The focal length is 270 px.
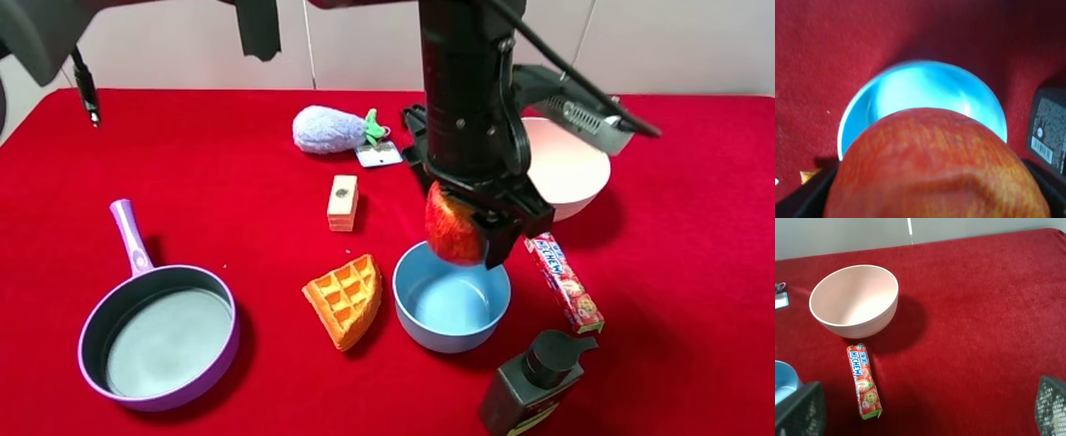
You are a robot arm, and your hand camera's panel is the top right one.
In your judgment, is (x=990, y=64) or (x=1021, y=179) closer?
(x=1021, y=179)

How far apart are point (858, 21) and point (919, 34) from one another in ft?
0.153

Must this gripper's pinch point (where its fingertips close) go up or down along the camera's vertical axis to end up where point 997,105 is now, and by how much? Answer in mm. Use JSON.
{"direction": "up", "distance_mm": 34}

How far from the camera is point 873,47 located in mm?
215

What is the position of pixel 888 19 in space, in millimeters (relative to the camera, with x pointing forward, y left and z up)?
(211, 26, 70)

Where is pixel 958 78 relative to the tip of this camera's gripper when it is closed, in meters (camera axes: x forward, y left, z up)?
(0.092, -0.024, 0.055)

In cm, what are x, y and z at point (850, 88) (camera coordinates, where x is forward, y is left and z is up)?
(22.2, 5.8, 1.8)

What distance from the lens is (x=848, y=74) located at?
21.9cm

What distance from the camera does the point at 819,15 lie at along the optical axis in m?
0.204

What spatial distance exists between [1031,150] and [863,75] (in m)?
0.160

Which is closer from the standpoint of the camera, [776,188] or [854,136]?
[854,136]

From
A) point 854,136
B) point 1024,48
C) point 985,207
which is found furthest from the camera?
point 1024,48

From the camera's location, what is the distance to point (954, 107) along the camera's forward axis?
228 mm

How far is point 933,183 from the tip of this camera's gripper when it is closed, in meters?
0.050

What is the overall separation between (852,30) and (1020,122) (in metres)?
0.164

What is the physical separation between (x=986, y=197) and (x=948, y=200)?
0.41 inches

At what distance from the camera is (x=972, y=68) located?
231mm

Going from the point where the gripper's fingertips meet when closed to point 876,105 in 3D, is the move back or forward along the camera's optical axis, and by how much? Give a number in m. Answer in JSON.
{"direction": "forward", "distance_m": 0.095}

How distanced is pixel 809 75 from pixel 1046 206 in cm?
19.0

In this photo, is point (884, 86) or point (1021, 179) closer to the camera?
point (1021, 179)

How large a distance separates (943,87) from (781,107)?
130 millimetres

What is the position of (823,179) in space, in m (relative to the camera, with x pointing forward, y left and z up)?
(0.101, 0.036, -0.025)

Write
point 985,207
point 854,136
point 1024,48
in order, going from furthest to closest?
point 1024,48 > point 854,136 > point 985,207

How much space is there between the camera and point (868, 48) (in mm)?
215

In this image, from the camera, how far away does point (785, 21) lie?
202mm

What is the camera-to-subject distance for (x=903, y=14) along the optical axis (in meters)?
0.211

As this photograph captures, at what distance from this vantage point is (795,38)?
0.207 m
